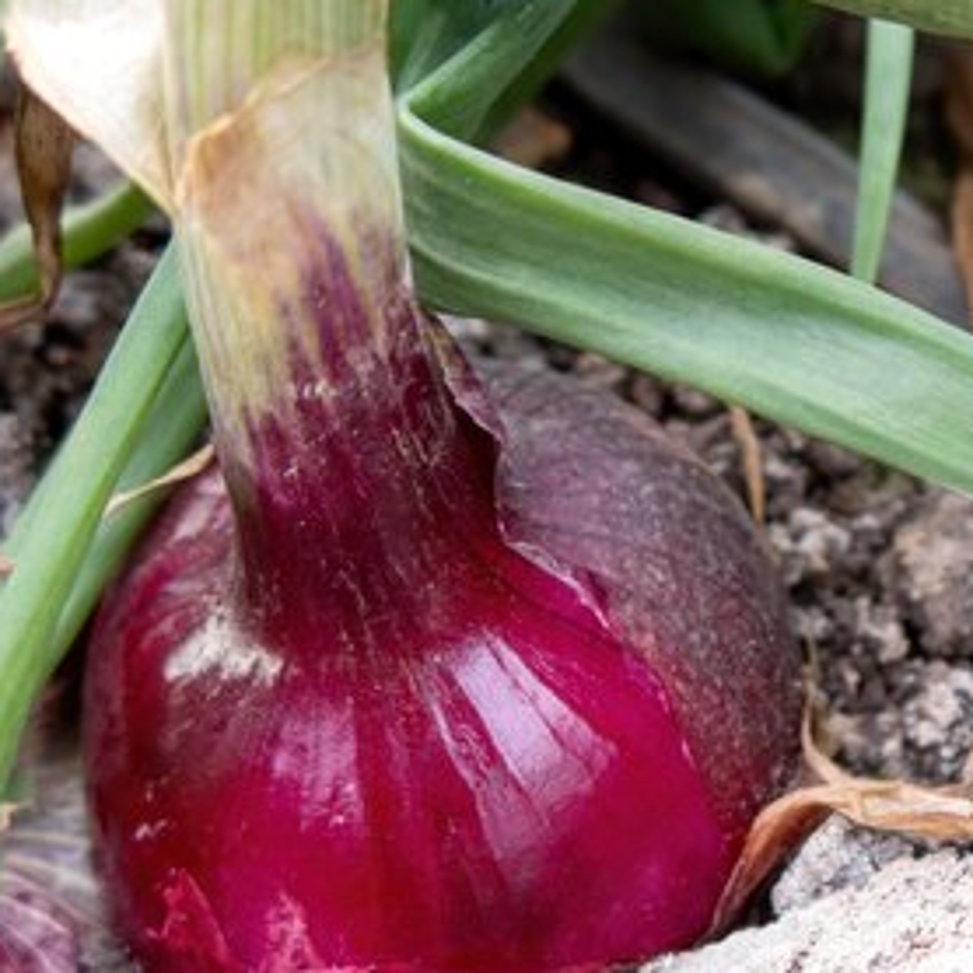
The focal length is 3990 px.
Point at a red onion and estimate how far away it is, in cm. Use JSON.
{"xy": [435, 736], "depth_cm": 41.1}
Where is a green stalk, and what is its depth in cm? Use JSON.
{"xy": [897, 407], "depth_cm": 41.2}
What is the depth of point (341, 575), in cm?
40.8
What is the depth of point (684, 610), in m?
0.432
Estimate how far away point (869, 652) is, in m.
0.482
